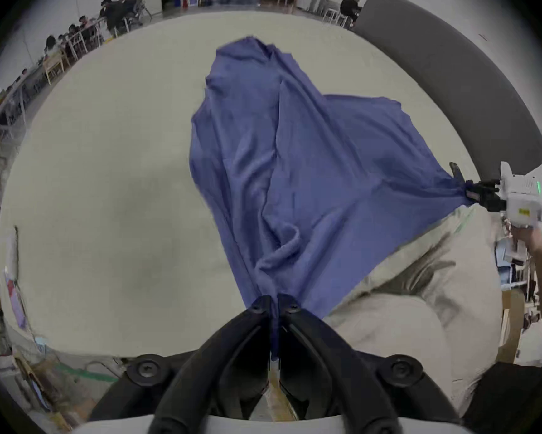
Question: What's the distance to the spot at column 391, row 275 from the camera position?
a. 20.9 centimeters
b. 36.4 centimeters
Answer: a

Question: The spot at column 337, row 300 and the spot at column 344, row 202: which of them is farther from the lens?
a. the spot at column 344, row 202
b. the spot at column 337, row 300
Answer: a

Question: Depth estimate for the spot at column 170, row 342, please.
a. 14.3 centimeters
b. 54.9 centimeters
c. 107.5 centimeters
d. 28.0 centimeters
Answer: a

Question: What distance separates the spot at column 211, row 311 from the camera?
a. 16.2 centimeters
b. 10.6 centimeters
c. 7.0 centimeters
d. 24.8 centimeters
Answer: a

Question: What distance is the spot at column 260, row 142 from the camera at?
a. 22.6 centimeters
b. 10.7 centimeters
Answer: a

